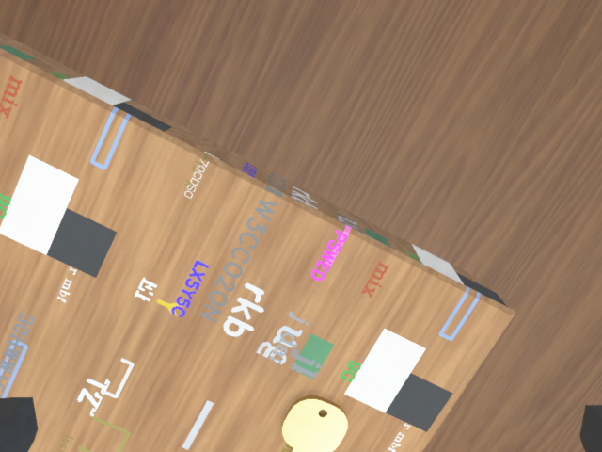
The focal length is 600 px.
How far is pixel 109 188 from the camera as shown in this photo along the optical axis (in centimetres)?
23.3

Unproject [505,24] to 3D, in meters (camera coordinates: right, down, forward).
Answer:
(0.284, -0.280, 0.833)

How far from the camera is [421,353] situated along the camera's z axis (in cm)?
25.1

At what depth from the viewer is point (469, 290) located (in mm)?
244

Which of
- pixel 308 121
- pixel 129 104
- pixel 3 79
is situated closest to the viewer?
pixel 3 79

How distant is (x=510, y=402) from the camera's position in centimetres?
100.0

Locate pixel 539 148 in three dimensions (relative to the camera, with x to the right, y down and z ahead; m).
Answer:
(0.351, -0.114, 0.881)

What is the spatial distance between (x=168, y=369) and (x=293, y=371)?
2.05 inches

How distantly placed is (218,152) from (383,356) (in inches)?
4.26

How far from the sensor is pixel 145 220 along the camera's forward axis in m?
0.236

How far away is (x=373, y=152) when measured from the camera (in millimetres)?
885

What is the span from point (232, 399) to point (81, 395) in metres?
0.064

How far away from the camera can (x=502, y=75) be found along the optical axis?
852mm

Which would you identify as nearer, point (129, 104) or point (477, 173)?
point (129, 104)

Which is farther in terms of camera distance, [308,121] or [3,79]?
[308,121]

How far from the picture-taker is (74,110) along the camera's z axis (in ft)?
0.736

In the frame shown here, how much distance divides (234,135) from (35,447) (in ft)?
2.152
